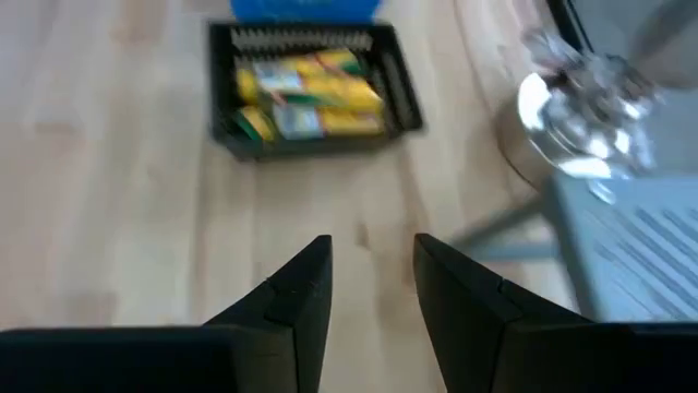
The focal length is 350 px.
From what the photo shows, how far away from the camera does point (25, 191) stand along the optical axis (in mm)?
245

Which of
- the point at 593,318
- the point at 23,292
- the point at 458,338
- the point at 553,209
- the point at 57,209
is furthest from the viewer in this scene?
the point at 57,209

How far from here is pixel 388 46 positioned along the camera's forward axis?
1.003ft

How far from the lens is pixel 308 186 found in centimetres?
28.9

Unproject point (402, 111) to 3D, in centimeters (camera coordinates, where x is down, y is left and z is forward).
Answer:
(-6.7, -4.6, 28.9)

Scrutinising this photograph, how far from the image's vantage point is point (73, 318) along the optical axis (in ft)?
0.728

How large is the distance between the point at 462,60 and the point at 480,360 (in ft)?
1.236

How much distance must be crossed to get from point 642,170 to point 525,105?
0.434 ft

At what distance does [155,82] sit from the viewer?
29.8 centimetres

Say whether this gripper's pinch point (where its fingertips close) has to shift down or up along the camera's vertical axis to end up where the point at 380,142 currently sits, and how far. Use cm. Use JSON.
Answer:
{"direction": "up", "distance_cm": 6.0}

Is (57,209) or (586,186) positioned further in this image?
(57,209)

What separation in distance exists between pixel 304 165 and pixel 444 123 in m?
0.144

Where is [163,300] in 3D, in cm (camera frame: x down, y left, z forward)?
(7.1, 12.2, 23.6)

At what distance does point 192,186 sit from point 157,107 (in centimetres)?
7.7

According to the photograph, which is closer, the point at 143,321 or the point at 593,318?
the point at 593,318

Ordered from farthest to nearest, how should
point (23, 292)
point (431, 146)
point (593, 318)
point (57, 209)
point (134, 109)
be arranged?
point (431, 146)
point (134, 109)
point (57, 209)
point (23, 292)
point (593, 318)

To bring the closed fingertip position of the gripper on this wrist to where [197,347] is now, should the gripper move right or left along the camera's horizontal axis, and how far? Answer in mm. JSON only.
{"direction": "left", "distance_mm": 25}

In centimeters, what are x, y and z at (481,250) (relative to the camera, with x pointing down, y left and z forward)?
(4.7, -11.3, 29.7)

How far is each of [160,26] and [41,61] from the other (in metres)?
0.096

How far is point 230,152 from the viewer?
283 mm

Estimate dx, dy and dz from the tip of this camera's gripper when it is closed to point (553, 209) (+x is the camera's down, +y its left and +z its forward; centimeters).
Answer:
(-1.2, -8.8, 5.9)

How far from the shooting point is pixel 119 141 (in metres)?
0.272

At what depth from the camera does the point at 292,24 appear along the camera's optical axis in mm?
286

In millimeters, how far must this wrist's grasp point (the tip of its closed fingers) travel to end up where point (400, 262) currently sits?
177

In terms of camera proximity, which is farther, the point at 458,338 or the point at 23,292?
the point at 23,292

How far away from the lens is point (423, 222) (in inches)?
11.73
